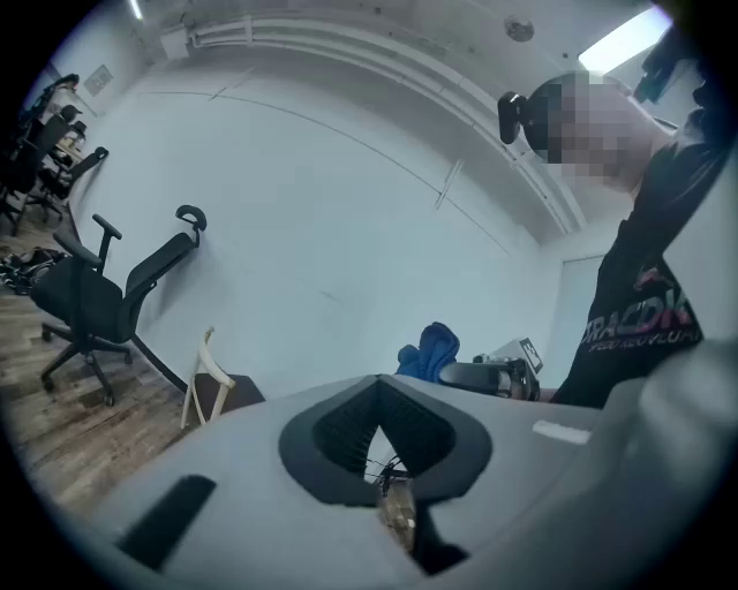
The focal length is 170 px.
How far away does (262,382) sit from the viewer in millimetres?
861

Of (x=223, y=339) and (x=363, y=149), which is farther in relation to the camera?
(x=363, y=149)

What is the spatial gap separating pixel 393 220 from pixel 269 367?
1.187 metres

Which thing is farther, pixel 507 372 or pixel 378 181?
pixel 378 181

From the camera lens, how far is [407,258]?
1097 mm

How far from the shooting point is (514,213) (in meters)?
1.417

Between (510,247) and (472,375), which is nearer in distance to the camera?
(472,375)

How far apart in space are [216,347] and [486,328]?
188.2cm

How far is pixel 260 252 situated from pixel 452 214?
1.355 meters

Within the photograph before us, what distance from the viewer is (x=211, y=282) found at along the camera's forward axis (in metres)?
0.819

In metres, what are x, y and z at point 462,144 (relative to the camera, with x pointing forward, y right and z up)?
(1.309, 0.891, 1.489)

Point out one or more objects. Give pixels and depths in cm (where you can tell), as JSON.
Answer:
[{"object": "cloth", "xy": [429, 352], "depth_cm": 18.0}, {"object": "black office chair", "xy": [98, 293]}]

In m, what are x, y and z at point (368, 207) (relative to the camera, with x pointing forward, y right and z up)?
(1.054, -0.033, 0.551)

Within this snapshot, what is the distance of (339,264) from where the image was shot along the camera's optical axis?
1000mm

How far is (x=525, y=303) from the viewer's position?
4.511ft

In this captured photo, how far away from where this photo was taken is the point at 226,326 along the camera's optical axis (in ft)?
2.728

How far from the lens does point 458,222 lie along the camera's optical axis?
1.214 meters

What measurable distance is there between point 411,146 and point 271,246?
51.62 inches
